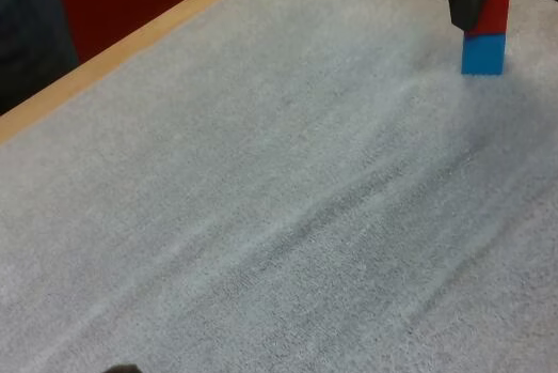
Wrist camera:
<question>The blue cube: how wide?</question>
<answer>Approximately 1.5 in.</answer>
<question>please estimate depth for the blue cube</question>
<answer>Approximately 24.1 in.</answer>
